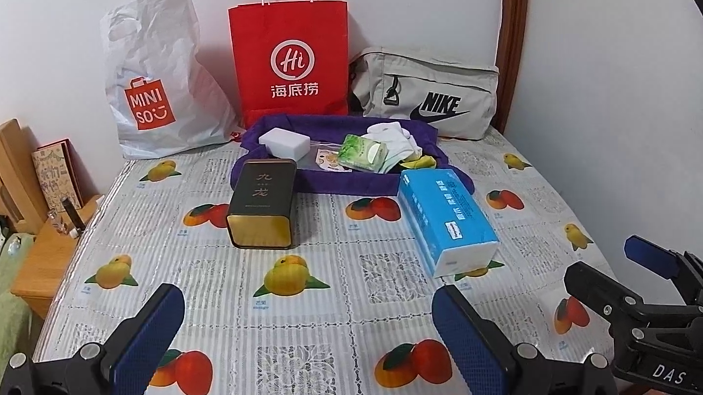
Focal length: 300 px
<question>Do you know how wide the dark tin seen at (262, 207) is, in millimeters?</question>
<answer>77</answer>
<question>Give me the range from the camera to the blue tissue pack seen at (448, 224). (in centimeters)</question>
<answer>33.3</answer>
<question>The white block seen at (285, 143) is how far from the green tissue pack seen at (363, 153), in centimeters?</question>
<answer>13.4</answer>
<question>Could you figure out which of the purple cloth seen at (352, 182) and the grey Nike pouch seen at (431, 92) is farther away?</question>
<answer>grey Nike pouch</answer>
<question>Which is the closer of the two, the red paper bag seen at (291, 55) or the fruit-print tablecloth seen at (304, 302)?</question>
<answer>fruit-print tablecloth</answer>
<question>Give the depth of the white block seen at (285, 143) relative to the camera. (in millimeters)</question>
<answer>508</answer>
